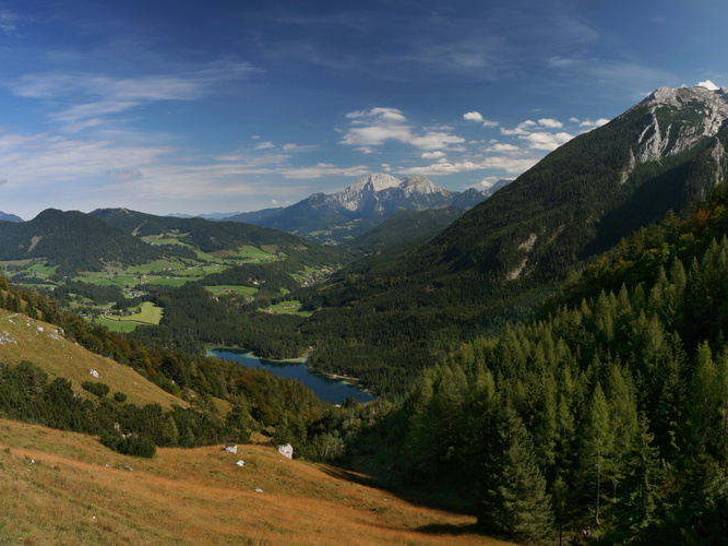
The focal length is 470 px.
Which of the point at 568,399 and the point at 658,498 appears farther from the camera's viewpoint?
the point at 568,399

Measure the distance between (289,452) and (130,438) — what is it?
2939 centimetres

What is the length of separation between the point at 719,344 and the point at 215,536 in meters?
53.7

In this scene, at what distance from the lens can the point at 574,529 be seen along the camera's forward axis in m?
42.8

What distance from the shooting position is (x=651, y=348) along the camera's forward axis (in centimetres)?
5595

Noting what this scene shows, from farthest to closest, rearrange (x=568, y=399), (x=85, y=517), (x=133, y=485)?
(x=568, y=399)
(x=133, y=485)
(x=85, y=517)

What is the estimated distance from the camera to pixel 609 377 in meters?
48.7

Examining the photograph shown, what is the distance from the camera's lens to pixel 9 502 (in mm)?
21717

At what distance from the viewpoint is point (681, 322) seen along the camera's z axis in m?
65.0

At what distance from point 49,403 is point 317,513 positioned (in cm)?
4688

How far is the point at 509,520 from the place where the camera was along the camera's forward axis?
3928 cm

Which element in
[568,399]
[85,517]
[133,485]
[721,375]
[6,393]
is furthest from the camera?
[6,393]

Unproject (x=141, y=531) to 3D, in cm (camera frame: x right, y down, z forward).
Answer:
(-1177, 1354, 2442)

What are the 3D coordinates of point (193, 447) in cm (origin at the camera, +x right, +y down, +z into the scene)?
(-2420, 2449, 6584)

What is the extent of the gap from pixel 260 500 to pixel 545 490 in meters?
25.0

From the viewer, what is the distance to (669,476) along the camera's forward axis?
4001 centimetres

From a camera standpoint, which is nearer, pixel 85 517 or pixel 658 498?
pixel 85 517

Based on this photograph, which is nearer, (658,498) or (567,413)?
(658,498)

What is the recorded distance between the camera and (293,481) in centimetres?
5194

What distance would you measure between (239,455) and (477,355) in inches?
1672

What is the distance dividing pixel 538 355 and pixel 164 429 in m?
53.4

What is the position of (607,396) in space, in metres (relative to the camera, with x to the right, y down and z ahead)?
(23.76, 12.18, 47.90)

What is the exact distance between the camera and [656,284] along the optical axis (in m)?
70.6
